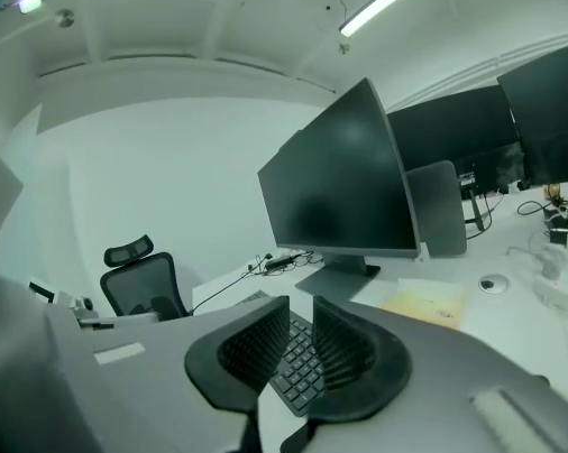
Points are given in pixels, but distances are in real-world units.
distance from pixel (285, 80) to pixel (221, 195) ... 2.39 m
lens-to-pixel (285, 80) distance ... 2.32 m
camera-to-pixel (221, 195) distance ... 1.60 m
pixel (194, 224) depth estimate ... 1.46 m
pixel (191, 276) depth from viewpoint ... 1.39 m
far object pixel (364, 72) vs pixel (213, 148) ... pixel (364, 72)
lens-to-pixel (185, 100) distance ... 1.51 m
